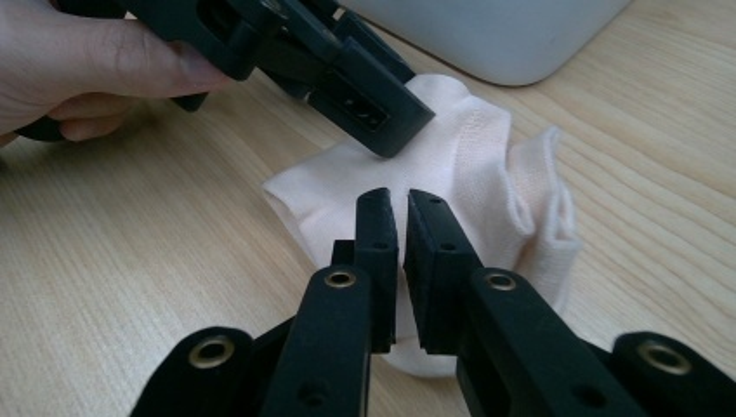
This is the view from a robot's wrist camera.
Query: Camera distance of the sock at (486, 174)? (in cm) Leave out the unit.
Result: 11.5
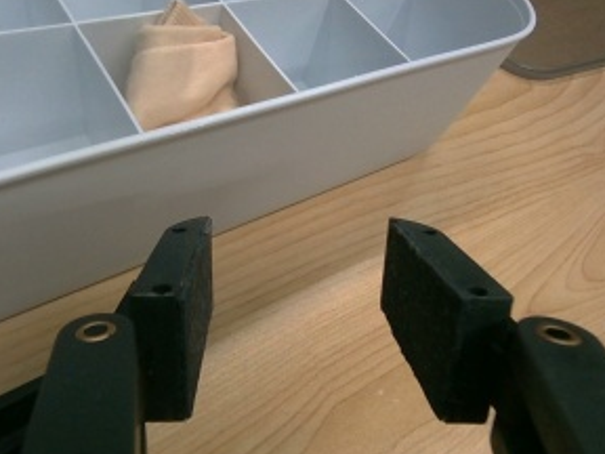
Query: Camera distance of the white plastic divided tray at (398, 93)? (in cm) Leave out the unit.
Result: 16.9
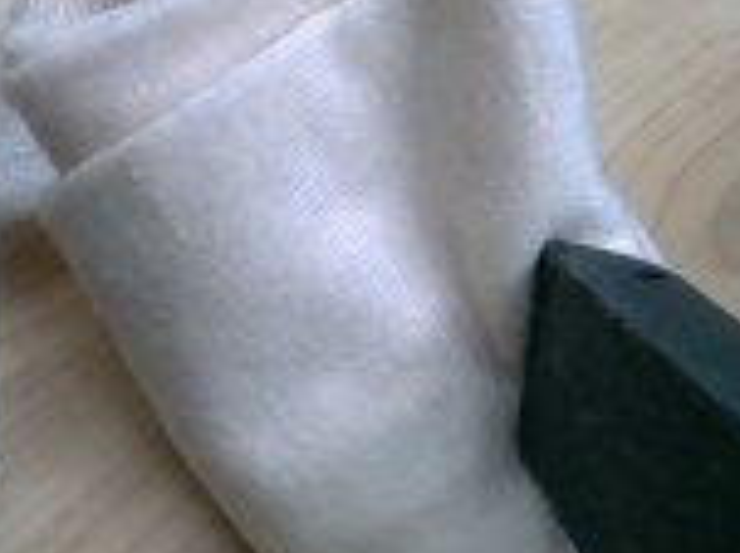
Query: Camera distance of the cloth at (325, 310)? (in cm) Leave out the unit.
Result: 9.4
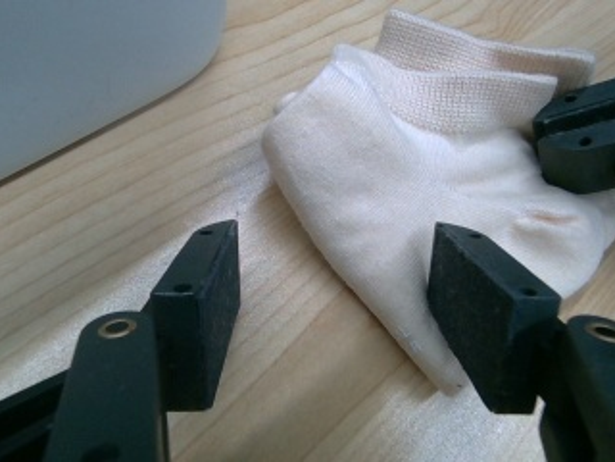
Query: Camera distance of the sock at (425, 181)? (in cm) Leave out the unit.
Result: 10.3
